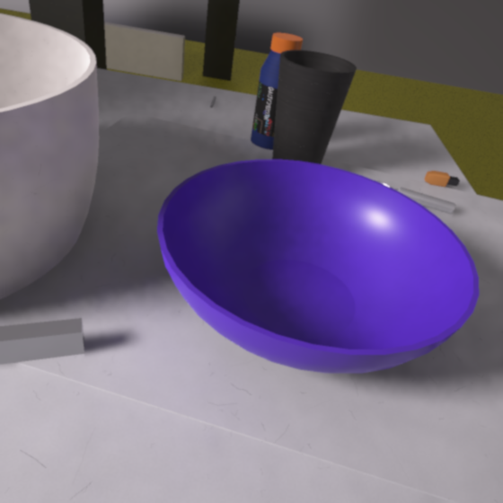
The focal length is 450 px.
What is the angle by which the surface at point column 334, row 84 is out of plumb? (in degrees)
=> Approximately 6 degrees
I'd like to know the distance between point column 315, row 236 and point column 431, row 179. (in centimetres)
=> Approximately 20.1 centimetres
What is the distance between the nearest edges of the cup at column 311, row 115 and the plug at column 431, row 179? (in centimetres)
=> Approximately 11.5 centimetres
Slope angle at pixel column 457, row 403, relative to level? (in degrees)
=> Approximately 0 degrees
